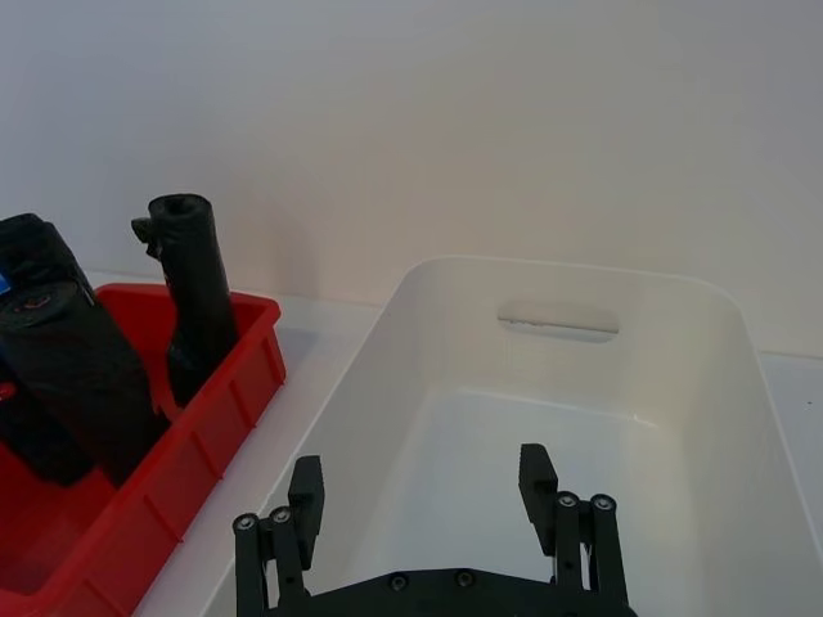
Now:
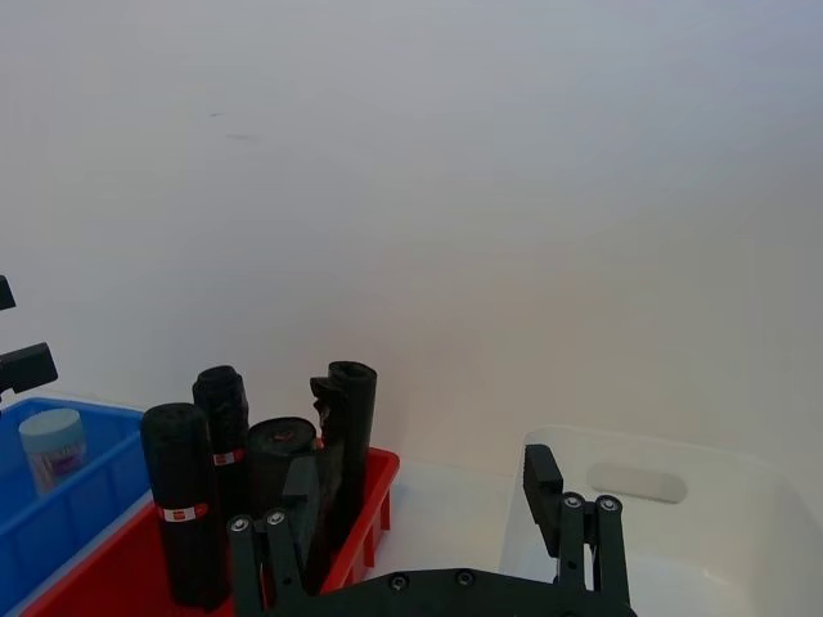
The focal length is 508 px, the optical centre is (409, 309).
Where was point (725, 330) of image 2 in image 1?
[695, 108]
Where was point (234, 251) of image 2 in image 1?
[63, 59]
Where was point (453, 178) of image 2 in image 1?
out of view
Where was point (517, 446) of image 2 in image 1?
[441, 279]
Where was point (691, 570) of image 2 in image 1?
[618, 413]
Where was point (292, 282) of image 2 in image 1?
[143, 95]
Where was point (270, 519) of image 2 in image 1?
on the gripper
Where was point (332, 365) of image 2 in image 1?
[154, 203]
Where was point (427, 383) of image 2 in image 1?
[328, 212]
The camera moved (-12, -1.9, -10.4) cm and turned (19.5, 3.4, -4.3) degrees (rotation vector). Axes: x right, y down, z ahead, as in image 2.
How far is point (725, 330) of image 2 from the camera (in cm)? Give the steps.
Same point in image 1: (695, 108)
Lens distortion: small
Without the rotation = (695, 108) rotated by (-19.5, -3.4, 4.3) degrees = (647, 312)
Shift in x = 647 - 725 = -78 px
Pixels from centre = 647 - 409 = 238 px
Depth = (focal length * move right - pixels from centre * move ahead) / shift = (508 * (-12) - 238 * (-10.4)) / (-78) = (-6096 - (-2475.2)) / (-78) = -3620.8 / (-78) = 46.4 cm
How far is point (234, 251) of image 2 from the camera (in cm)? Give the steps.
Same point in image 1: (63, 59)
Lens distortion: small
Without the rotation = (63, 59) rotated by (-19.5, -3.4, 4.3) degrees = (70, 220)
Shift in x = 70 - 234 = -164 px
Pixels from centre = 70 - 409 = -339 px
Depth = (focal length * move right - pixels from centre * move ahead) / shift = (508 * (-12) - (-339) * (-10.4)) / (-164) = (-6096 - 3525.6) / (-164) = -9621.6 / (-164) = 58.7 cm
